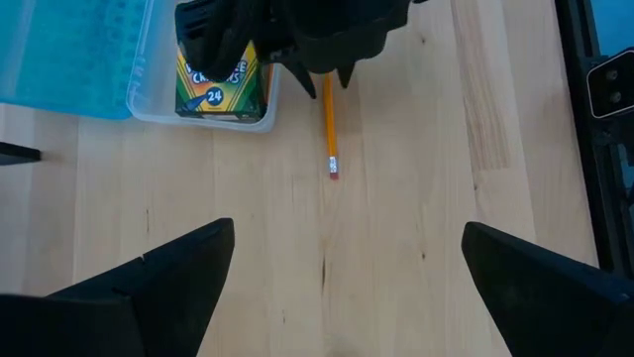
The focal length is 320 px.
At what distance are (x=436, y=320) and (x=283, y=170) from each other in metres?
0.184

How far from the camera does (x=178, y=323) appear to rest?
74 mm

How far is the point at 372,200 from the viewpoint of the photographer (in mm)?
284

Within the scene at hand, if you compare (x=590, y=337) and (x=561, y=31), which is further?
(x=561, y=31)

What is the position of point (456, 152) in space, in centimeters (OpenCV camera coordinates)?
(12.1, -2.7, 28.4)

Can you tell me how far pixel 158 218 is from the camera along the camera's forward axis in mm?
299

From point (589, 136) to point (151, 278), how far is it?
1.118 feet

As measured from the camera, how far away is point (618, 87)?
0.798ft

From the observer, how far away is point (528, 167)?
0.277 m

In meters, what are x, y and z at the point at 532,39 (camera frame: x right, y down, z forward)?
(0.197, -0.132, 0.293)

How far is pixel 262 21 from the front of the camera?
0.659 ft

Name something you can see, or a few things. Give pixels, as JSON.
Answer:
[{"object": "crayon box", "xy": [220, 84]}]

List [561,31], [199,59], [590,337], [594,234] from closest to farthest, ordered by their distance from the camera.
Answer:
[590,337] → [199,59] → [594,234] → [561,31]

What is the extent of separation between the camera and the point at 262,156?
0.298 metres

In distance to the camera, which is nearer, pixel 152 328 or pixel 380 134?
pixel 152 328

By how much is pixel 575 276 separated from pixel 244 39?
0.640 feet

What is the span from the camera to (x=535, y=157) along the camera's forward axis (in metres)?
0.278

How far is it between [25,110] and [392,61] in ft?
1.230
